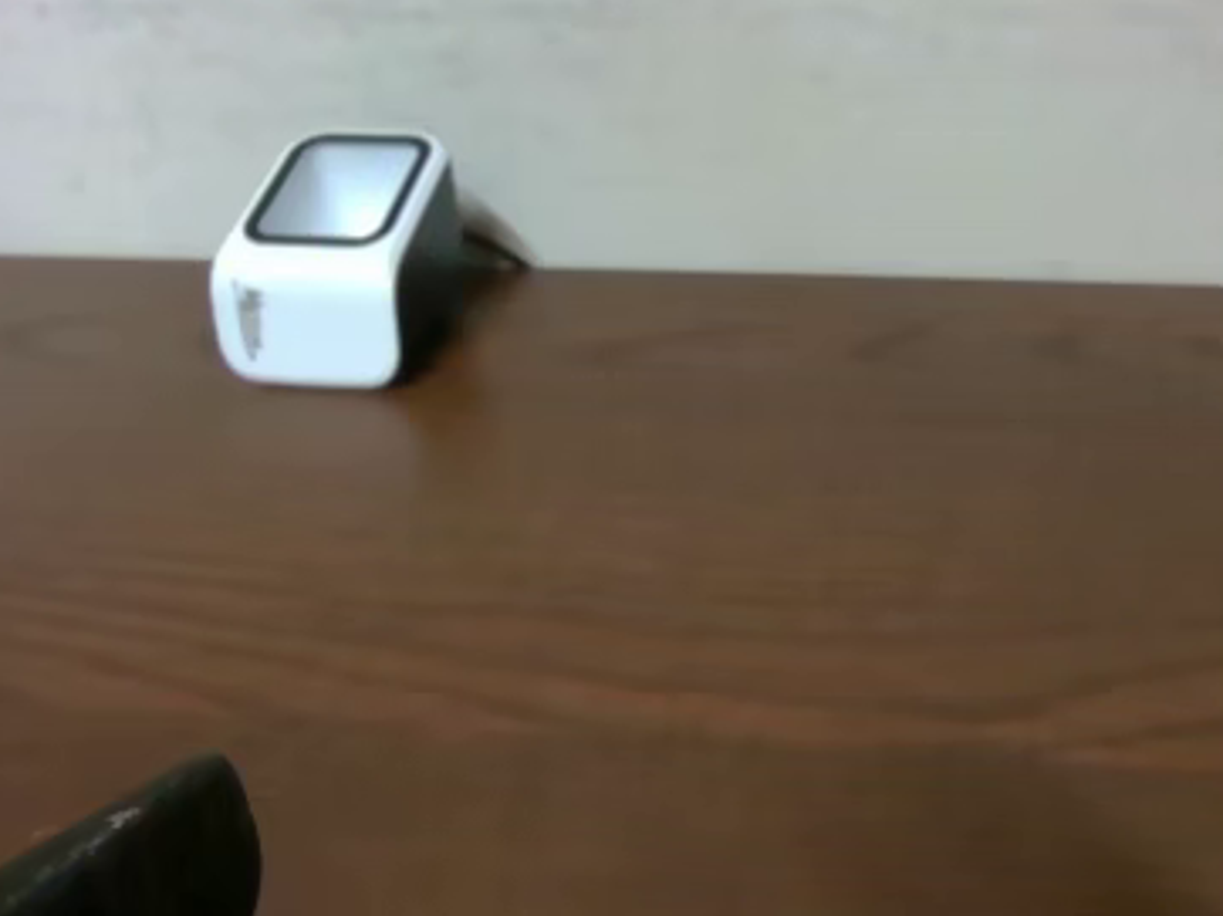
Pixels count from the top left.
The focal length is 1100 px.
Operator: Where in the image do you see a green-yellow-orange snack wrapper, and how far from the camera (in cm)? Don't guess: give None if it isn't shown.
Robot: None
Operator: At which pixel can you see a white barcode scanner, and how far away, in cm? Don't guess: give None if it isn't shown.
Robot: (x=339, y=258), 48cm
